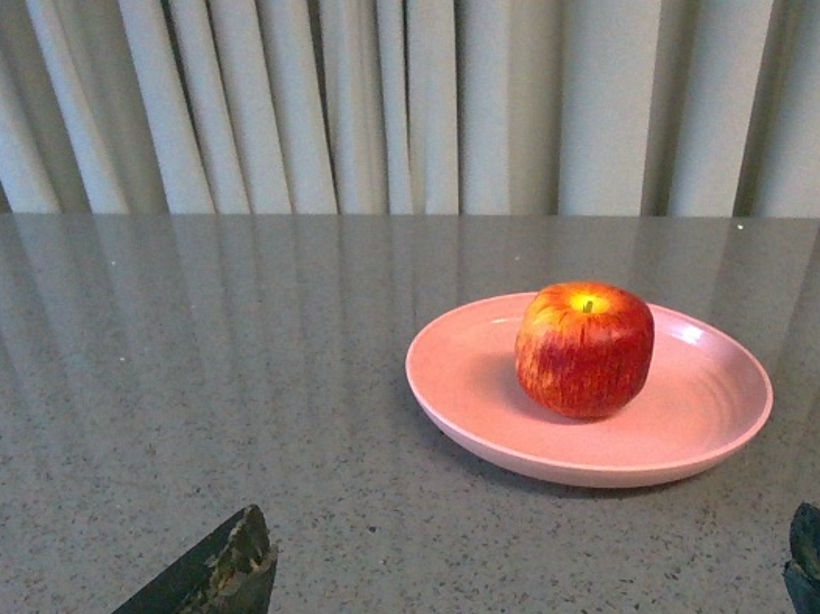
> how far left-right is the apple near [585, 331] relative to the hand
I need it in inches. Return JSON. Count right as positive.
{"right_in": 1.9}
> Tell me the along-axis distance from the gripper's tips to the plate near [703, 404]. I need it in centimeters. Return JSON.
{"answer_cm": 21.4}
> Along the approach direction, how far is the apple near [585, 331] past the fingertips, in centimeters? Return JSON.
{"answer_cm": 19.0}
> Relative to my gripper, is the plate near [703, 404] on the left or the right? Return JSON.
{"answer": "right"}
